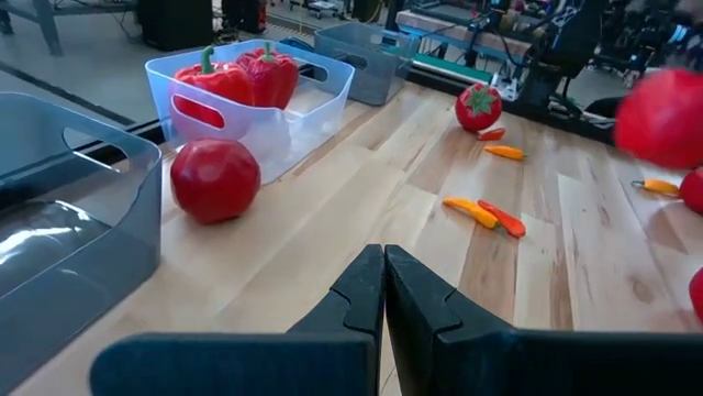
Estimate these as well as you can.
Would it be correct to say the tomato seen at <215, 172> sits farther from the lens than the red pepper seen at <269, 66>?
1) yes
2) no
2
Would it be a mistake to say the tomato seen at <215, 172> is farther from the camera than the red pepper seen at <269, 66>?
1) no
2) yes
2
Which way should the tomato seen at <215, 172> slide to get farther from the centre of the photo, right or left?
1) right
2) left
2
